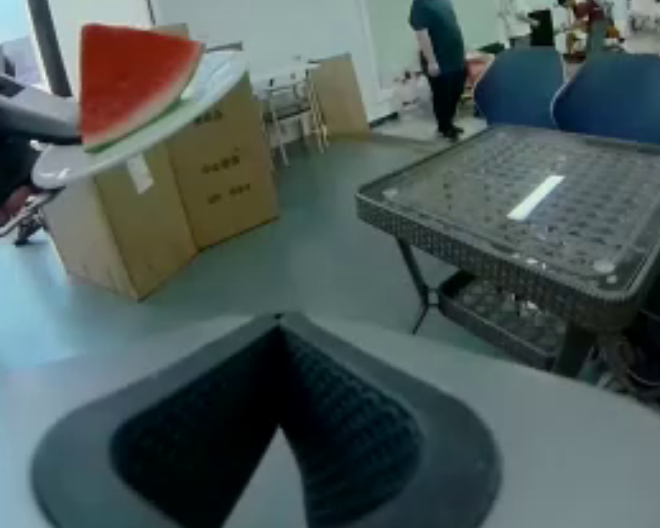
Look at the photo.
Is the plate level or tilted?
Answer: It looks tilted.
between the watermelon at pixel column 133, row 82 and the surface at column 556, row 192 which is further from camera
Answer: the surface at column 556, row 192
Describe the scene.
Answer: A wedge of watermelon sits on a white plate at the upper left, with cardboard boxes behind it. To the right is a dark woven table with a glass-like top and blue chairs beyond it. A person in a dark top and dark trousers stands in the background, and dark gripper fingers are at the bottom.
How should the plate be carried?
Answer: Keep it level and steady.
